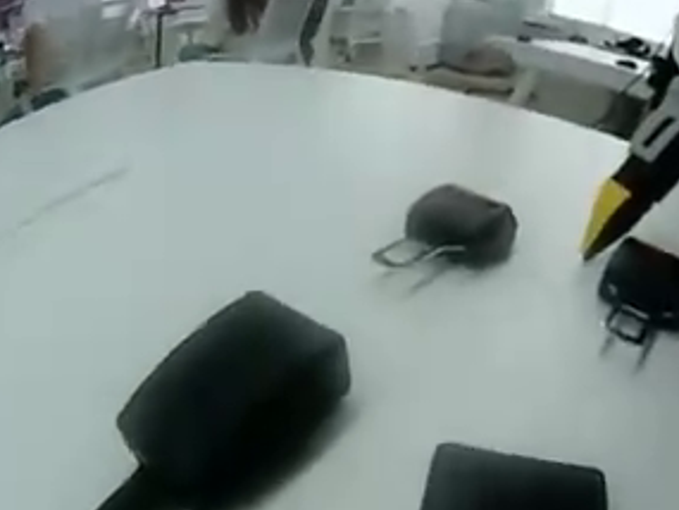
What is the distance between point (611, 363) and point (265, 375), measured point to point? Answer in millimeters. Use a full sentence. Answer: The vector from point (611, 363) to point (265, 375) has a length of 148 mm.
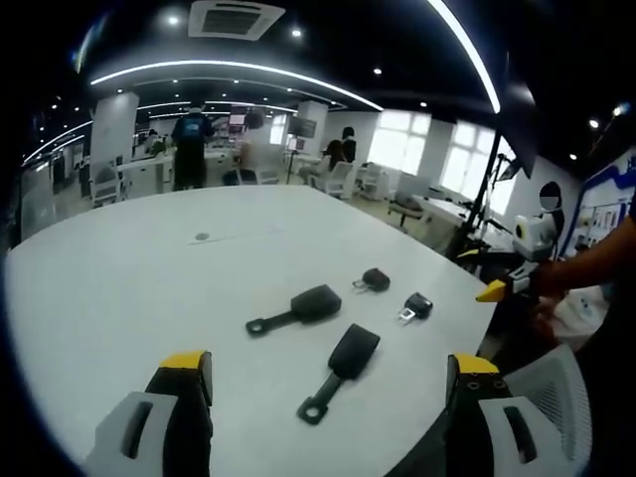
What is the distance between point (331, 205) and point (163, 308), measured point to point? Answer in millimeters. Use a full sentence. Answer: The vector from point (331, 205) to point (163, 308) has a length of 822 mm.
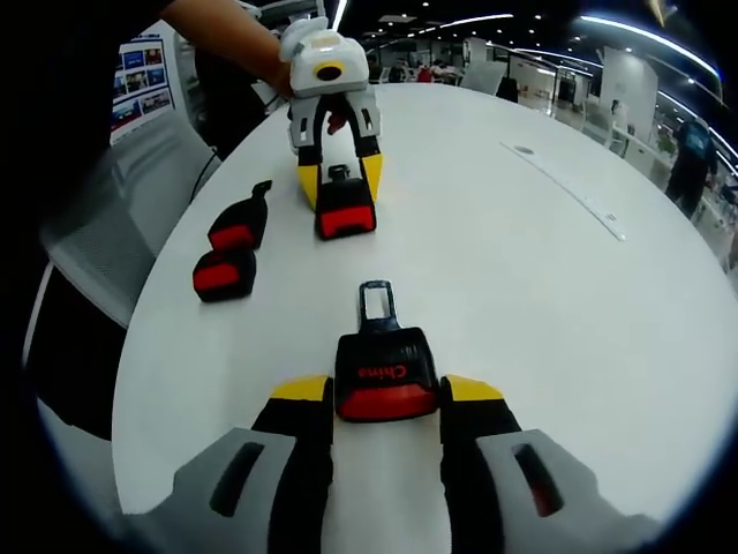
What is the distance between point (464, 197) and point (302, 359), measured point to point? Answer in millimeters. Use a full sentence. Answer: The vector from point (464, 197) to point (302, 359) has a length of 222 mm.
